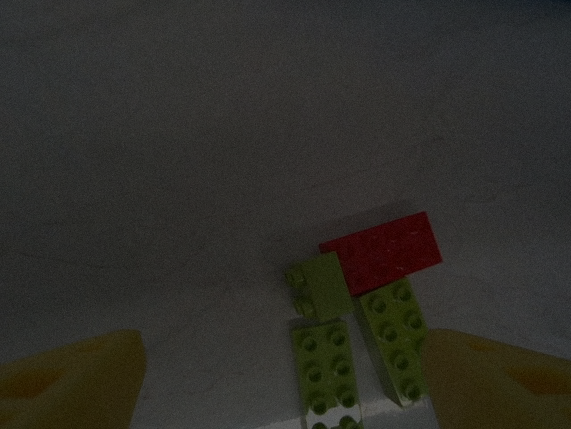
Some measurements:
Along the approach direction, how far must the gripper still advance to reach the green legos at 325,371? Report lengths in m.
0.07m
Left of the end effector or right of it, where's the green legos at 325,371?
right
